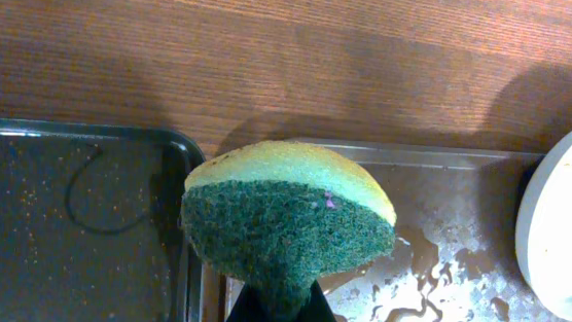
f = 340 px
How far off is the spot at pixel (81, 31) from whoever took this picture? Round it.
approx. 20 centimetres
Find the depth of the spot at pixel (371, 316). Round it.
approx. 26 centimetres
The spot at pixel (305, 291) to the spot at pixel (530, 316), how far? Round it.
approx. 34 centimetres
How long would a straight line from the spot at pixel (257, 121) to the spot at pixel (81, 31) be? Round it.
approx. 12 centimetres
